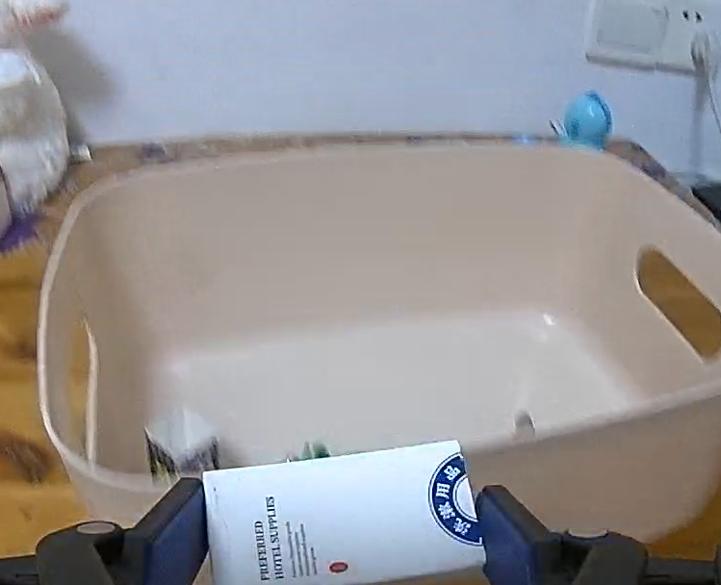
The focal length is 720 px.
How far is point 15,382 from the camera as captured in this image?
0.376 metres

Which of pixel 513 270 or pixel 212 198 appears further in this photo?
pixel 513 270

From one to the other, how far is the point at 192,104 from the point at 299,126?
0.106 meters

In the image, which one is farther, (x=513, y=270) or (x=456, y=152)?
(x=513, y=270)

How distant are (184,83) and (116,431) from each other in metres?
0.418

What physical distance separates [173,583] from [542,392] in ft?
1.019

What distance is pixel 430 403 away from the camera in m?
0.379

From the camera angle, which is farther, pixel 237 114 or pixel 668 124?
pixel 668 124

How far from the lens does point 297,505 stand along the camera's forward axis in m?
0.139

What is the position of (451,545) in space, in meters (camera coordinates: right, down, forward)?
(0.019, 0.051, 0.137)

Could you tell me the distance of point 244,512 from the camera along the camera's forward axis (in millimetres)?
137

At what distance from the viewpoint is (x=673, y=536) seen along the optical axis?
1.017ft

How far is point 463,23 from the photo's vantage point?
64.2 centimetres

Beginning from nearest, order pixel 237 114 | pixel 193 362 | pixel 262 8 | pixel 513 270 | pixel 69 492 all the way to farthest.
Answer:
pixel 69 492
pixel 193 362
pixel 513 270
pixel 262 8
pixel 237 114

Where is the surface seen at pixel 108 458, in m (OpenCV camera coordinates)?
(-0.104, 0.068, 0.276)

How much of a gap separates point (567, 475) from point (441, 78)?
0.522m

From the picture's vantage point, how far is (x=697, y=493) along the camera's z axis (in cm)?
27.5

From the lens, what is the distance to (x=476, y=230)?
0.401 m

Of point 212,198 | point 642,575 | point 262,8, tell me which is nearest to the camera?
point 642,575

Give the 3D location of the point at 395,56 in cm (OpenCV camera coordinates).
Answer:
(3.3, -22.3, 65.0)

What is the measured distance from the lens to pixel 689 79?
707 mm

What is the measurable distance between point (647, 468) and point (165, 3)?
1.790ft

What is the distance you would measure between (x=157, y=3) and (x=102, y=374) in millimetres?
408
